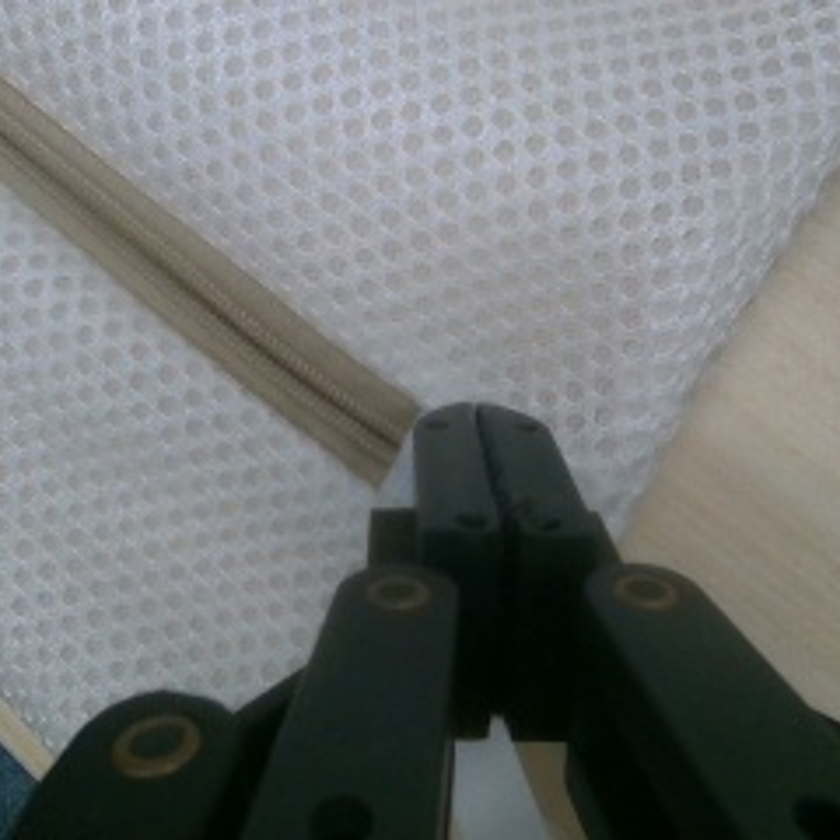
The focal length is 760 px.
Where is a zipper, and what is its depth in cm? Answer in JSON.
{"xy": [327, 393], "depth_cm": 10.0}
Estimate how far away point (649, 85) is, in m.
0.106
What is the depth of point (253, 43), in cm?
11.5
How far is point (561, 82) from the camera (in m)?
0.107
